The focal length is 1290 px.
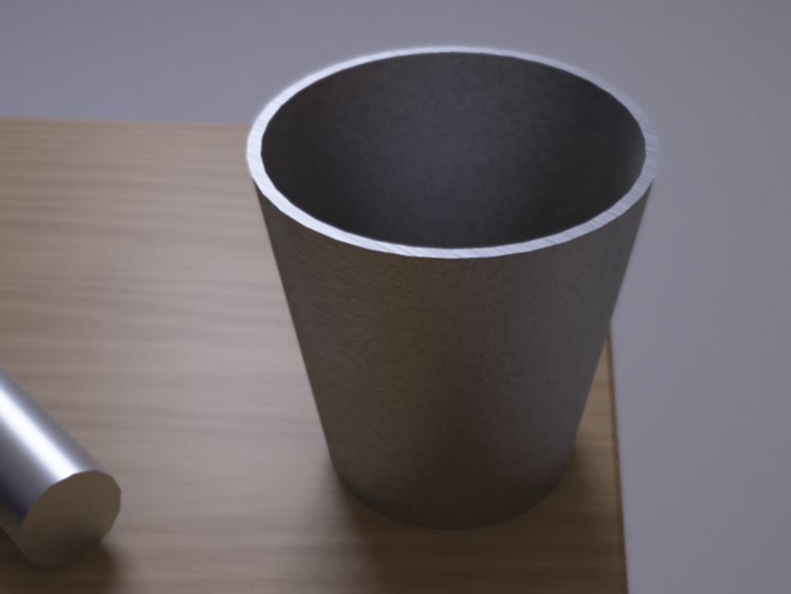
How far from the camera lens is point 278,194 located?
0.271m

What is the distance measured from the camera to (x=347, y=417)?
0.302 m

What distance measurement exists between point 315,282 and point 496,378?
44 mm

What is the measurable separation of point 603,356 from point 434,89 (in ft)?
0.314

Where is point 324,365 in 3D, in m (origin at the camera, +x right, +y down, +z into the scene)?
(-0.016, 0.015, 0.295)

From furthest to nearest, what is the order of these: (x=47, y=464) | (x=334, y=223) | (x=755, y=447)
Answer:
(x=755, y=447) > (x=334, y=223) > (x=47, y=464)

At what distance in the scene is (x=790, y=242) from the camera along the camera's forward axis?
197.8 cm

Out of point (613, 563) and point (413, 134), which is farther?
point (413, 134)

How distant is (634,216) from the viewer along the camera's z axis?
27.1 cm

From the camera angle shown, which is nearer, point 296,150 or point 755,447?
point 296,150

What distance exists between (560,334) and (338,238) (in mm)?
54

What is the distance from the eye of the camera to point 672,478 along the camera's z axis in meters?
1.586

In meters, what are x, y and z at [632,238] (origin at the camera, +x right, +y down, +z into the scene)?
(0.051, -0.013, 0.279)

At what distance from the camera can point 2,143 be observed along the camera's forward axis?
0.473 meters

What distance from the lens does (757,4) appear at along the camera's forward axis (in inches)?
104.46

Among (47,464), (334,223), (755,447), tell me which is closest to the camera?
(47,464)

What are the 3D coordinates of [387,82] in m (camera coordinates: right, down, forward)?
(-0.002, -0.054, 0.323)

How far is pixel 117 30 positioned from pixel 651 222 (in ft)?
3.942

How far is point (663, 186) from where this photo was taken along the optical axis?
2111 millimetres

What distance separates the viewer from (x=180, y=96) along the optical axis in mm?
2383

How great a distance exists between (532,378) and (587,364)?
0.064ft

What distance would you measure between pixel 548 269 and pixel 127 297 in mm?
178
